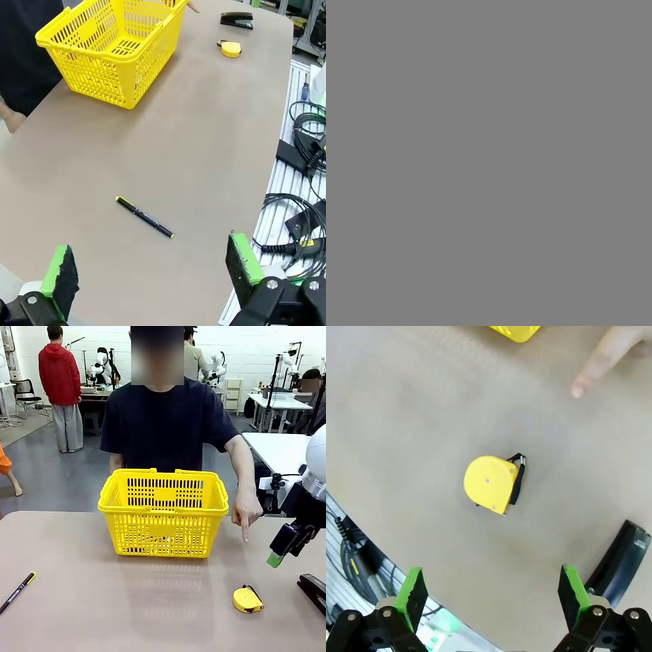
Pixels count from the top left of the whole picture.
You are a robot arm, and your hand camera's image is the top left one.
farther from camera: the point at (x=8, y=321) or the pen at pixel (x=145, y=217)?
pen at pixel (x=145, y=217)
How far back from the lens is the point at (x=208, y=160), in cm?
59.2
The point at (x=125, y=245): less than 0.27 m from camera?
no
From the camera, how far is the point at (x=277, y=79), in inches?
29.0
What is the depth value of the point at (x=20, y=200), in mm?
532
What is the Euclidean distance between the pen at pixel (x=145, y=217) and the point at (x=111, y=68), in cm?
29.8
